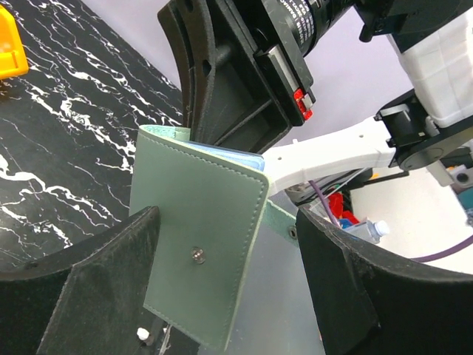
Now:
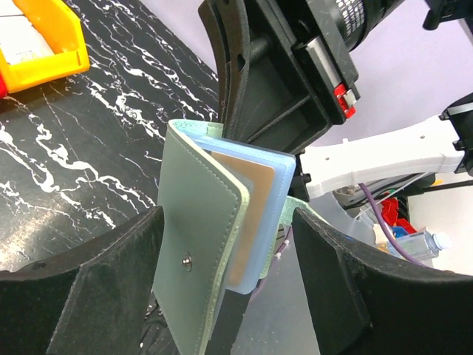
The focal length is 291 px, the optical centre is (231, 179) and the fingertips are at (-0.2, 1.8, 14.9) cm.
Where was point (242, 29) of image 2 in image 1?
[207, 35]
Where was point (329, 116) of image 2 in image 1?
[289, 118]
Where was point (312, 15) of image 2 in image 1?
[273, 25]
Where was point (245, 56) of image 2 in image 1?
[211, 62]
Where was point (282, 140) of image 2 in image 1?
[247, 143]
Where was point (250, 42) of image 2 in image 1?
[215, 48]
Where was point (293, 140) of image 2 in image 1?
[257, 142]
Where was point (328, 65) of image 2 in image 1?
[287, 71]
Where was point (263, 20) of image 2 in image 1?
[227, 27]
